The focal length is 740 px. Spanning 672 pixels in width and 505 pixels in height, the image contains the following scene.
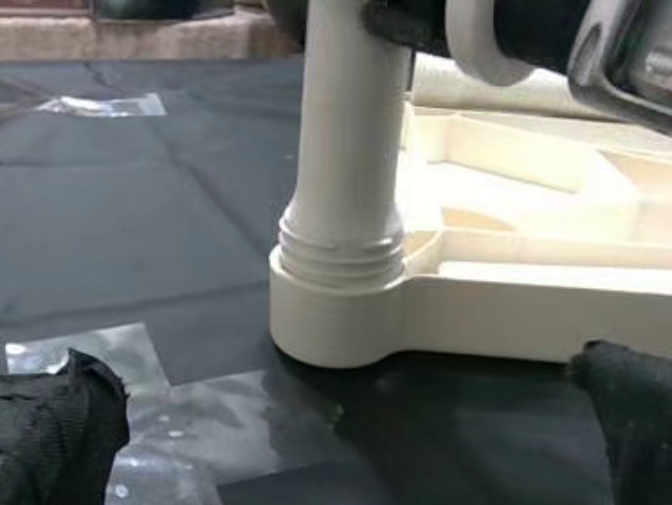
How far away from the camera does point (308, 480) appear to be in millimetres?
214

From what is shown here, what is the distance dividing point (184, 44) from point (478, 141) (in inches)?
31.96

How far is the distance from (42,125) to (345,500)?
41.5cm

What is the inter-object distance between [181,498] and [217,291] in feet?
0.40

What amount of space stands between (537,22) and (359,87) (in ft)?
0.23

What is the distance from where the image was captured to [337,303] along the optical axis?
0.26 meters

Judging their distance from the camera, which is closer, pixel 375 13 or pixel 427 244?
pixel 375 13

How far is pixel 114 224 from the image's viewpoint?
37.2 centimetres

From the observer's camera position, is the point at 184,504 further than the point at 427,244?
No

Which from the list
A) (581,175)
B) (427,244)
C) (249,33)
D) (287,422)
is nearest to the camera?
(287,422)

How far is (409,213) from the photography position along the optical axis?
31.5 centimetres

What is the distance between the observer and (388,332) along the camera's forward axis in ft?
0.90

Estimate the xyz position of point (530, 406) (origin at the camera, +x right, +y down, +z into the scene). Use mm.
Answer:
(67, 54, 257)

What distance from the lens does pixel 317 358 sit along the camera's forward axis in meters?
0.27

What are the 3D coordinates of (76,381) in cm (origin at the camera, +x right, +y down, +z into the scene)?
(-3.1, 1.5, 8.5)

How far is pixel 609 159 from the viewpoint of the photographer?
443 millimetres

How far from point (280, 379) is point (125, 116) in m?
0.36

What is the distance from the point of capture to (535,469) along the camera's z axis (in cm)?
22.7

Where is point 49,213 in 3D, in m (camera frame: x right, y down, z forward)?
(-0.151, -0.020, 0.381)

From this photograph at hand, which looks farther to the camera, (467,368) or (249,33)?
(249,33)

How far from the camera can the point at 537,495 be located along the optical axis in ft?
0.71

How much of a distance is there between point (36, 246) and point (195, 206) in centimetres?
8.9

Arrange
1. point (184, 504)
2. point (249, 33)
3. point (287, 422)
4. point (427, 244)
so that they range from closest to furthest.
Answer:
1. point (184, 504)
2. point (287, 422)
3. point (427, 244)
4. point (249, 33)
